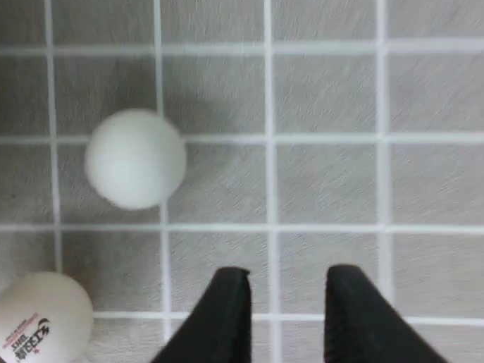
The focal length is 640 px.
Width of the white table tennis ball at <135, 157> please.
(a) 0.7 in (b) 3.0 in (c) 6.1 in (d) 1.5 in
(d) 1.5 in

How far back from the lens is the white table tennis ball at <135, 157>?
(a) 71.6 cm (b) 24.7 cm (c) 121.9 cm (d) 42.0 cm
(b) 24.7 cm

